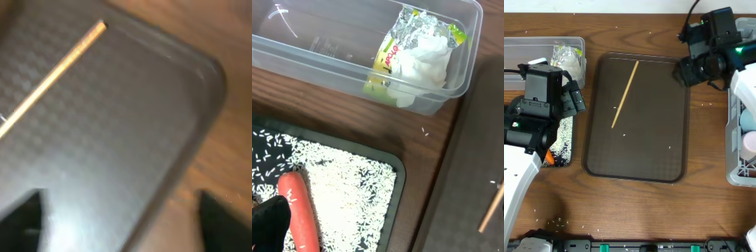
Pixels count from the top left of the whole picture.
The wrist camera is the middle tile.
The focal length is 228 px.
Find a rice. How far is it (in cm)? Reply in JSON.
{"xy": [347, 185], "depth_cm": 28.8}
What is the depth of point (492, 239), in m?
0.29
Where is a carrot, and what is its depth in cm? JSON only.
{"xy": [298, 209], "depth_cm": 25.2}
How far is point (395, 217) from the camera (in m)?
0.29
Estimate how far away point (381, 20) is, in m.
0.36
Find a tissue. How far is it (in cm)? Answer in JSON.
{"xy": [421, 57], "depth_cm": 27.2}
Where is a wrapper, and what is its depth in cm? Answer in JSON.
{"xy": [387, 62], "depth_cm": 29.5}
